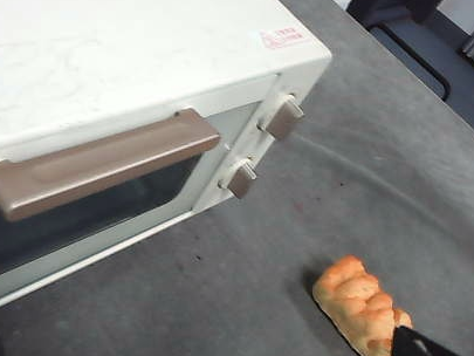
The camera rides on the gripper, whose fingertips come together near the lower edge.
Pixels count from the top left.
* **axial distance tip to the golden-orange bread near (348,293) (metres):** 0.34
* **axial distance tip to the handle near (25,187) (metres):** 0.12
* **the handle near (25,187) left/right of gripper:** left
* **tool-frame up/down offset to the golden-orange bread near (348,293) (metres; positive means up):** -0.17
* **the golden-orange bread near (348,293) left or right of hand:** right
